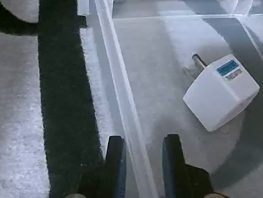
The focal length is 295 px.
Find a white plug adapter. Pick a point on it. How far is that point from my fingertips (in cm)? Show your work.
Where the fingertips would meet: pixel (144, 147), depth: about 13.1 cm
White plug adapter: pixel (219, 93), depth: about 16.2 cm
Forward = object depth - fingertip depth = 16.2 - 13.1 = 3.1 cm
Right of the fingertips: about 4.2 cm
Down from the fingertips: about -2.2 cm
Total distance = sqrt(forward^2 + right^2 + down^2) = sqrt(3.1^2 + 4.2^2 + (-2.2)^2) = 5.7 cm
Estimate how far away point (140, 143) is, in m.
0.100
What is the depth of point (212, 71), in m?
0.163
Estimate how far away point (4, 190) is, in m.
0.139
